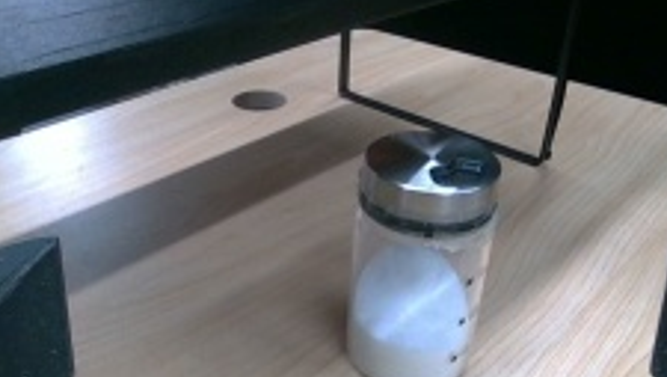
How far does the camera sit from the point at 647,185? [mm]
About 579 millimeters
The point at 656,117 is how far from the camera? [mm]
About 713 millimeters
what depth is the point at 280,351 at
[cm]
About 37.2 centimeters
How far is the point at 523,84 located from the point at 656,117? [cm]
About 14.8 centimeters
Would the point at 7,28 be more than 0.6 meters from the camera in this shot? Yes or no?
No
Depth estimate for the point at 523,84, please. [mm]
About 787 millimeters
